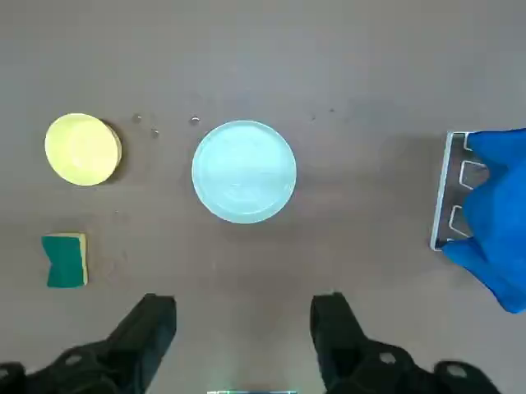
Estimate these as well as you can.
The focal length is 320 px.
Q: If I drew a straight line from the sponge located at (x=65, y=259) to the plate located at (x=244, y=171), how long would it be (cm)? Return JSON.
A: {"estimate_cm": 37}
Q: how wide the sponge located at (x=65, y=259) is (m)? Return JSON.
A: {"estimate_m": 0.07}
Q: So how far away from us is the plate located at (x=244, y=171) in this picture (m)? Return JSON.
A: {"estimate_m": 0.58}
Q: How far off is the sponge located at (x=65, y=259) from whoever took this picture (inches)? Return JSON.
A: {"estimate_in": 23}
